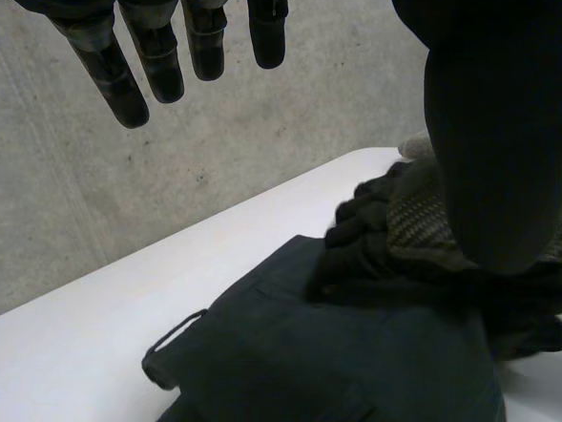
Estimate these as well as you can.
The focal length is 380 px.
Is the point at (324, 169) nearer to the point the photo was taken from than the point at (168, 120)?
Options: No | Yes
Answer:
No
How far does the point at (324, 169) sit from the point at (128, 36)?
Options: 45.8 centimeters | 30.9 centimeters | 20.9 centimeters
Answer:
45.8 centimeters
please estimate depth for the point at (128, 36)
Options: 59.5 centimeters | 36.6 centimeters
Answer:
59.5 centimeters
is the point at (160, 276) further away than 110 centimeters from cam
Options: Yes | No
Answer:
No
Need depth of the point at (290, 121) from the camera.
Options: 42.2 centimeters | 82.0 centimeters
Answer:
82.0 centimeters
